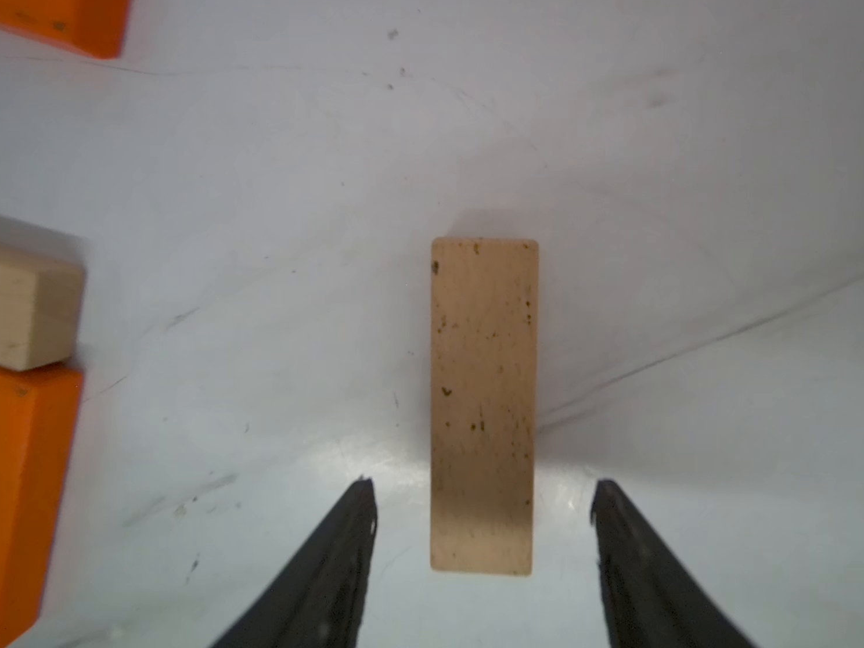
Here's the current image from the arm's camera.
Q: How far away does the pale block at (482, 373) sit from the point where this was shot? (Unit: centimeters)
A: From the lens, the pale block at (482, 373) is about 9.9 centimetres away.
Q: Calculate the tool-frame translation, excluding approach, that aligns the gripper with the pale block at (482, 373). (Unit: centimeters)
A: The sideways and vertical offset from the gripper's axis to the pale block at (482, 373) is 0.0 centimetres left and 2.5 centimetres up.
